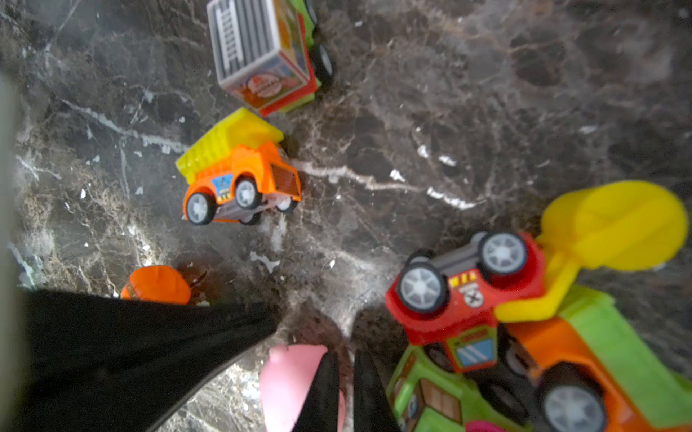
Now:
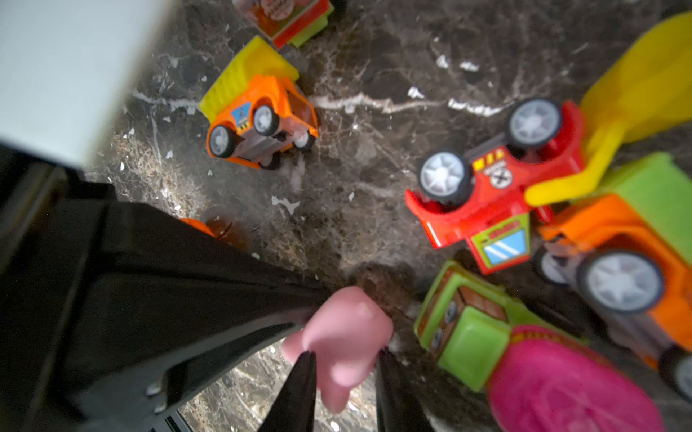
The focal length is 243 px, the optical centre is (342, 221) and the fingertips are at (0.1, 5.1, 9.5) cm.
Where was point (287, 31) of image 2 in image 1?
[274, 104]
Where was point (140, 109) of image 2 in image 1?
[108, 137]
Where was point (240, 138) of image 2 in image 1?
[220, 206]
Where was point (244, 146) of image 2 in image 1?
[224, 211]
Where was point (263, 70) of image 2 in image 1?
[247, 136]
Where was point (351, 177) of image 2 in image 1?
[332, 245]
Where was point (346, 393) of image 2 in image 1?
out of view
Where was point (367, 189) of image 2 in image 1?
[348, 259]
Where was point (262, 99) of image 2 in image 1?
[245, 173]
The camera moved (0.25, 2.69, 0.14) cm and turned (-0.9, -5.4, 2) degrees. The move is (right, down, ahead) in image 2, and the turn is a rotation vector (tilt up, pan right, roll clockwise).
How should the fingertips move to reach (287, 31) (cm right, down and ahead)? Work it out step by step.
Match in image 1: (274, 104)
Lens distortion: small
Without the rotation = (274, 104) rotated by (0.9, 5.4, -2) degrees = (294, 104)
Shift in y = 104 - 31 = 73 px
Pixels from centre = 104 - 221 = -117 px
Depth = (focal length * move down - pixels from centre * move ahead) / shift = (243 * 2.69 - (-117) * 0.14) / 73 = (653.67 - (-16.38)) / 73 = 670.05 / 73 = 9.2 cm
Right of the camera ~ -2.1 cm
Down from the camera ~ -6.7 cm
From the fingertips = (right, down, depth) - fingertips = (-2.1, -6.7, 9.2) - (0.1, 5.1, 9.5) = (-2.2, -11.8, -0.3) cm
Between the fingers? no
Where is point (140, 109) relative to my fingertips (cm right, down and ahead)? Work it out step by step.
Match in image 1: (108, 137)
Lens distortion: small
Without the rotation = (108, 137) rotated by (0.9, 5.4, -2) degrees = (145, 147)
Shift in y = 147 - 109 = 38 px
Pixels from centre = 147 - 221 = -74 px
Depth = (focal length * move down - pixels from centre * move ahead) / shift = (243 * 2.69 - (-74) * 0.14) / 38 = (653.67 - (-10.36)) / 38 = 664.03 / 38 = 17.5 cm
Right of the camera ~ -14.6 cm
Down from the camera ~ -7.6 cm
From the fingertips = (right, down, depth) - fingertips = (-14.6, -7.6, 17.5) - (0.1, 5.1, 9.5) = (-14.7, -12.7, 8.0) cm
Between the fingers? no
